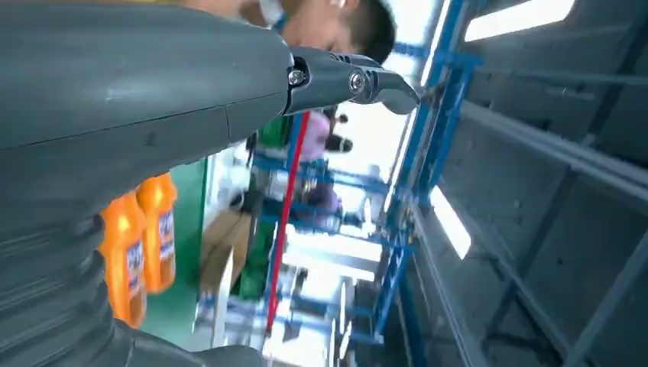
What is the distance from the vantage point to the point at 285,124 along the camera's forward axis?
225.4cm
